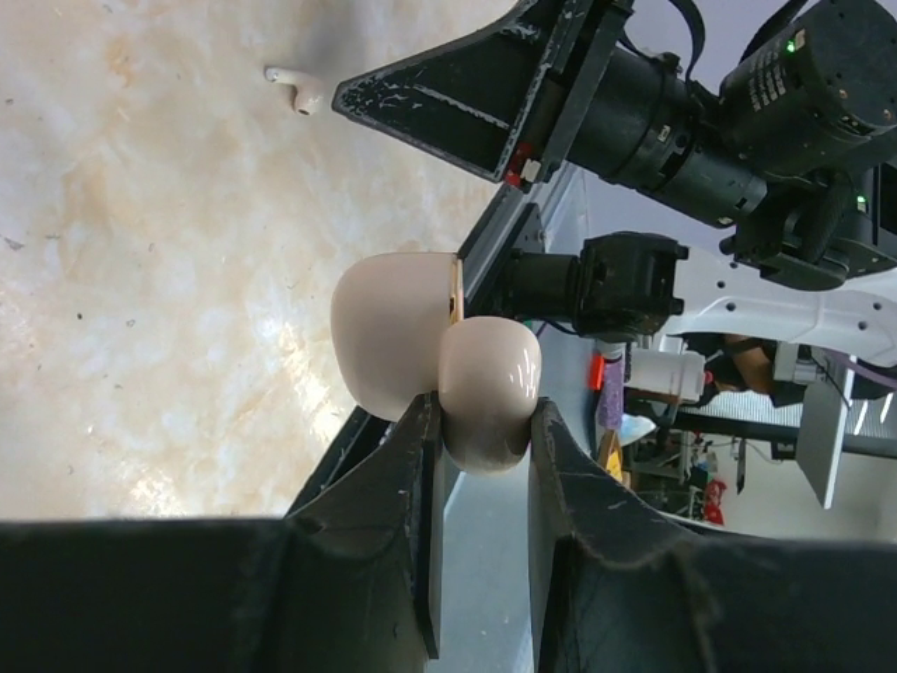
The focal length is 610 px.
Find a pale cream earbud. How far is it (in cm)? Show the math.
Pixel: (307, 84)
Edges: (284, 69), (320, 108)
Apparent size = √((320 − 284)² + (108 − 69)²) = 53 px
Actual size ≈ 2.5 cm
Depth = focal length × actual size / apparent size = 610 × 2.5 / 53 = 28.8 cm
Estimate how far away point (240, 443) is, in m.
0.273
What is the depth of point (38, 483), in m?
0.190
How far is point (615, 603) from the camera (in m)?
0.050
